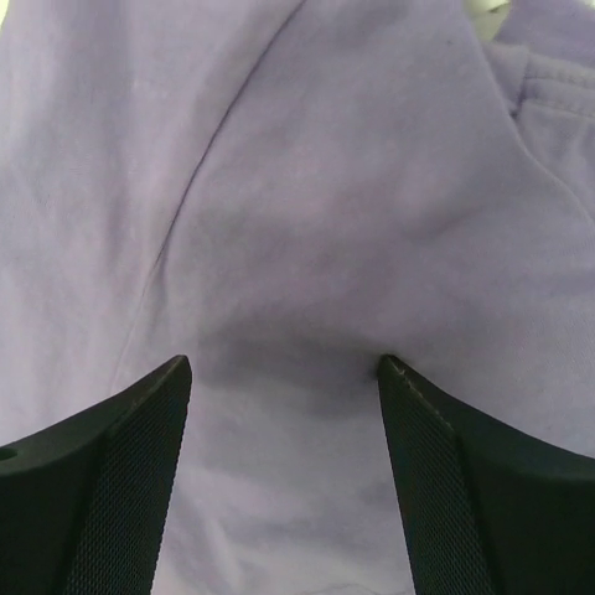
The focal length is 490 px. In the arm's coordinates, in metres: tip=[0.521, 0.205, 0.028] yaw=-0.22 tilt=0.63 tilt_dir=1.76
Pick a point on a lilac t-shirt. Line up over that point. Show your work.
Lilac t-shirt: pixel (283, 192)
Going straight down, the gripper lands at: (287, 360)
Offset right in the image ≈ 0.000 m
Offset up in the image ≈ 0.052 m
Image right, in the arm's axes = (cos(yaw), sin(yaw)) = (cos(-0.22), sin(-0.22)) = (0.976, -0.218)
Image up, in the arm's axes = (-sin(yaw), cos(yaw)) = (0.218, 0.976)
Move = offset right × image right + offset up × image up = 0.000 × (0.976, -0.218) + 0.052 × (0.218, 0.976) = (0.011, 0.051) m
Target = tip + move = (0.521, 0.205) + (0.011, 0.051) = (0.532, 0.256) m
Distance to move = √(0.011² + 0.051²) = 0.052 m
Already lined up (within 0.02 m)? 0.052 ≥ 0.02, so no
